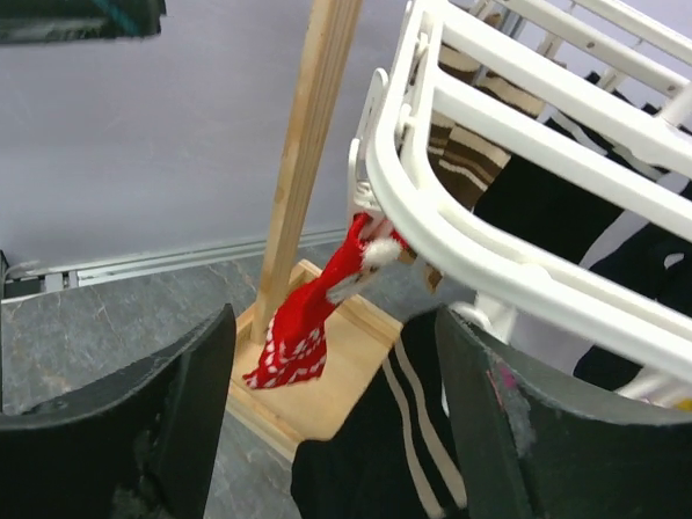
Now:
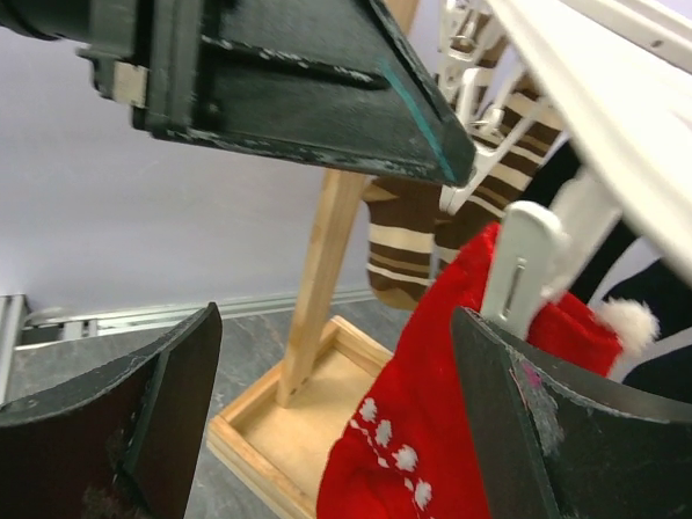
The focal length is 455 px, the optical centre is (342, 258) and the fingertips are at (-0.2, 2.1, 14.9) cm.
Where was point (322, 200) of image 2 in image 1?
[284, 166]
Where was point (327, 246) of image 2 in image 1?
[290, 206]
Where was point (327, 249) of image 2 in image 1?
[290, 209]
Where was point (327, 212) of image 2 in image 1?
[289, 177]
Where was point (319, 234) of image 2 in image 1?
[282, 196]
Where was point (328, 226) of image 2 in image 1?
[291, 189]
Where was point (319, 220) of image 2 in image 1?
[282, 183]
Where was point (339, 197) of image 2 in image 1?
[299, 163]
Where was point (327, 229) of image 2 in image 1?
[290, 192]
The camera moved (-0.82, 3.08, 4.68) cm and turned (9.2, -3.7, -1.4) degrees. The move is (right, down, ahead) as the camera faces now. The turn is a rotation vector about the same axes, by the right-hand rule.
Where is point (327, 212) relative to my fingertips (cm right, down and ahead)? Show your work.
In image 1: (289, 177)
Lens distortion: small
With the camera's turn undone = (289, 177) rotated by (-9.2, 3.7, 1.4) degrees = (320, 250)
Parallax in y = 250 - 212 = 38 px
Pixels from centre = 250 - 258 = -8 px
Depth = (focal length × move down - pixels from centre × move ahead) / parallax = (455 × 3.08 - (-8) × 4.68) / 38 = (1401.4 - (-37.44)) / 38 = 1438.84 / 38 = 37.9 cm
Right of the camera = (x - centre x) × depth / focal length = (327 - 342) × 37.9 / 455 = -1.2 cm
Down from the camera = (y - centre y) × depth / focal length = (212 - 258) × 37.9 / 455 = -3.8 cm
From the fingertips = (right, down, depth) - fingertips = (-1.2, -3.8, 37.9) - (-0.2, 2.1, 14.9) = (-1.0, -5.9, 23.0) cm
Between the fingers? no
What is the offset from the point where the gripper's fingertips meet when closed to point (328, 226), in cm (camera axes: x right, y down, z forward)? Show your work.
In image 1: (291, 189)
Lens distortion: small
With the camera's turn undone = (291, 189) rotated by (-9.2, 3.7, 1.4) degrees = (322, 262)
Parallax in y = 262 - 226 = 36 px
Pixels from centre = 262 - 258 = 4 px
Depth = (focal length × move down - pixels from centre × move ahead) / parallax = (455 × 3.08 - 4 × 4.68) / 36 = (1401.4 - 18.72) / 36 = 1382.68 / 36 = 38.4 cm
Right of the camera = (x - centre x) × depth / focal length = (328 - 342) × 38.4 / 455 = -1.2 cm
Down from the camera = (y - centre y) × depth / focal length = (226 - 258) × 38.4 / 455 = -2.7 cm
From the fingertips = (right, down, depth) - fingertips = (-1.2, -2.7, 38.4) - (-0.2, 2.1, 14.9) = (-1.0, -4.8, 23.5) cm
Between the fingers? no
